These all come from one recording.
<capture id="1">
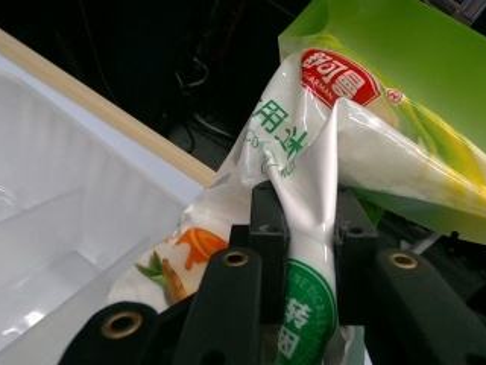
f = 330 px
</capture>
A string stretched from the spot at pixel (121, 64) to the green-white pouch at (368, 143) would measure 1347 mm.
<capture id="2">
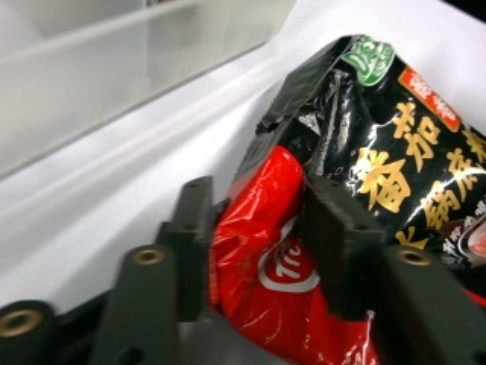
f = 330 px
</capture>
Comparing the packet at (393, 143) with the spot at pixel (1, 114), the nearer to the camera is the spot at pixel (1, 114).
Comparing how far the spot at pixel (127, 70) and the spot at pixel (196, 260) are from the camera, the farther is the spot at pixel (127, 70).
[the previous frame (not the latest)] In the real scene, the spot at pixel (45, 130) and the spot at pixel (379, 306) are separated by 220 mm, point to point.
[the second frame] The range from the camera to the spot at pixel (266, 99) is 190 mm.
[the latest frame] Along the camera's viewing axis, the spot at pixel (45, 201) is 115 mm out.
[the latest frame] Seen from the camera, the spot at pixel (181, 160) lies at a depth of 145 mm.
